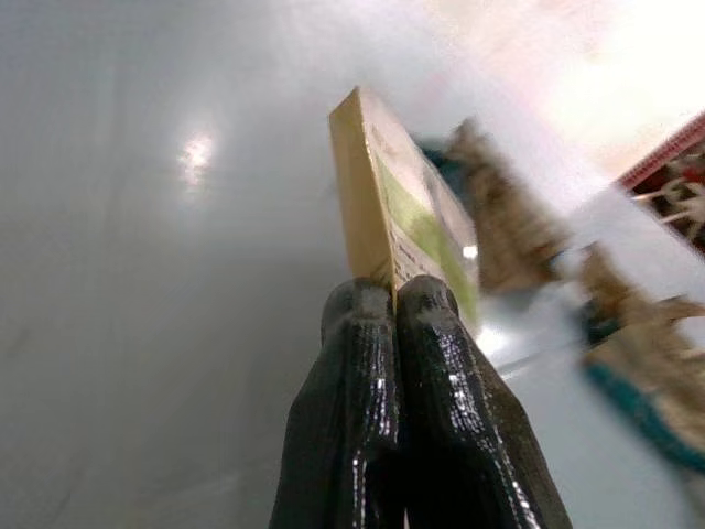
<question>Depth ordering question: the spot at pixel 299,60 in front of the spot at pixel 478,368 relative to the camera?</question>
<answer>No</answer>
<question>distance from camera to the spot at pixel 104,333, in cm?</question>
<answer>Roughly 11.9 cm</answer>
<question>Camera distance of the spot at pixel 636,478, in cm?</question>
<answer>Roughly 22.0 cm</answer>
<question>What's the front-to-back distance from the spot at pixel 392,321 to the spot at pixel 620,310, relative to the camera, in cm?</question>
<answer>Roughly 21.1 cm</answer>
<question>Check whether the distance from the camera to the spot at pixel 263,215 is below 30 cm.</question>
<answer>Yes</answer>
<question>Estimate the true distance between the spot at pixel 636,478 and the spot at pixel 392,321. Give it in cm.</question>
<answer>Roughly 21.5 cm</answer>
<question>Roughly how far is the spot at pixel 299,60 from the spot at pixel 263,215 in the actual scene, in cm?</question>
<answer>Roughly 16.1 cm</answer>
